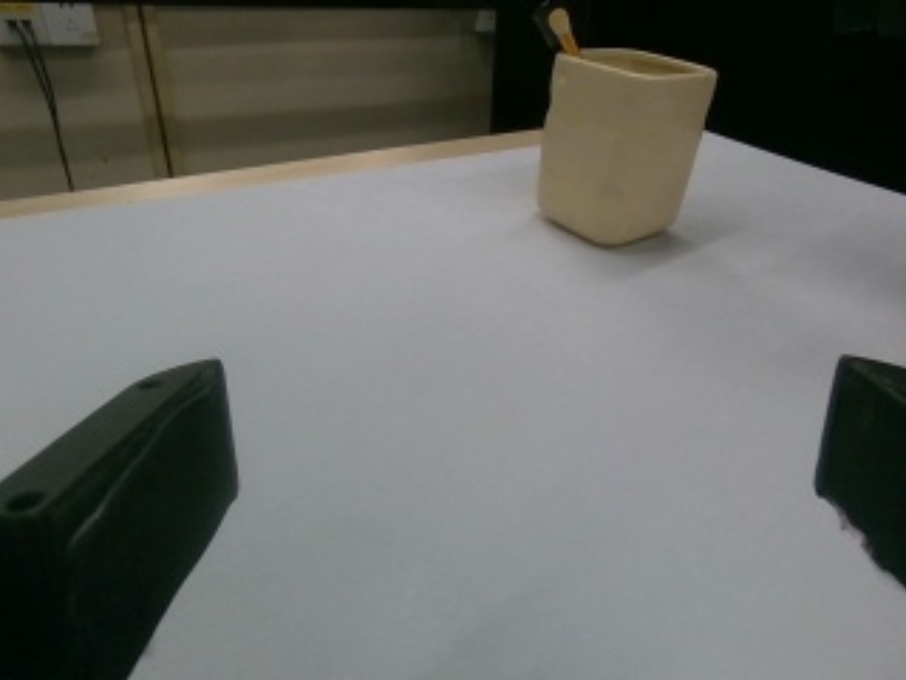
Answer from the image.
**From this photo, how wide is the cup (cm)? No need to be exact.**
10

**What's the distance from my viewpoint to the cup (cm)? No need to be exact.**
37

